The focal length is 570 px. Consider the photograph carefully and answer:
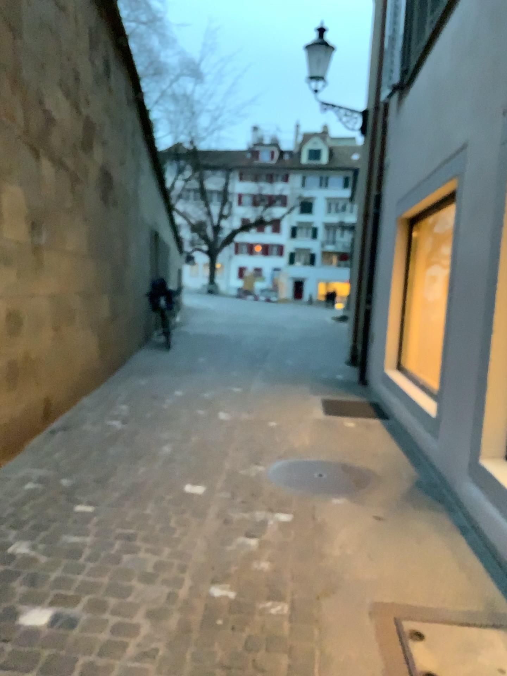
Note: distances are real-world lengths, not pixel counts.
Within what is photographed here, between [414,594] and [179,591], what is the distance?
0.95 m

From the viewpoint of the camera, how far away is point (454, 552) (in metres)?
2.75

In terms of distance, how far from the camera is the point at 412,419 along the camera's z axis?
4.62 m

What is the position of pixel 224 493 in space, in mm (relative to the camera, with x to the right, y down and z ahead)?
(-162, 944, 3314)

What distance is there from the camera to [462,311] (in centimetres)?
352

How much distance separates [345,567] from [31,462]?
2.02 m

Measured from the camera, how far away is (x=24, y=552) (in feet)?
8.00

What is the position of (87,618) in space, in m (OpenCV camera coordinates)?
(-0.59, 1.03, 2.06)

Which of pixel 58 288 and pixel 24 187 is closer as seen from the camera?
pixel 24 187

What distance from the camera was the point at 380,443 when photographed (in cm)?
449

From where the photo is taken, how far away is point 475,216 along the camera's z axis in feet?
11.3

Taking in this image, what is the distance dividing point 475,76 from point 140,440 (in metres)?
3.25

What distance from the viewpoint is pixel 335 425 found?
489 centimetres

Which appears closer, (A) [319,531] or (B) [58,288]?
(A) [319,531]

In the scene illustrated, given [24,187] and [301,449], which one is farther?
[301,449]

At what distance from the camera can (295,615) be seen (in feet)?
7.06

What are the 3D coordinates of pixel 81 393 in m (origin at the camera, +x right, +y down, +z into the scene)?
(-1.48, 0.54, 4.96)

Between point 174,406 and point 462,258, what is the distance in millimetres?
2688

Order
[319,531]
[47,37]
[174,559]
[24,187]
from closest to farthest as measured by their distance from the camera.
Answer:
1. [174,559]
2. [319,531]
3. [24,187]
4. [47,37]

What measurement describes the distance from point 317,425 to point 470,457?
1.76 metres

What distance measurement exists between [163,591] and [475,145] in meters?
2.96

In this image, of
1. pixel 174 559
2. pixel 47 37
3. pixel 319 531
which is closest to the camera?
pixel 174 559

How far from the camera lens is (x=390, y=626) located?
2.09m
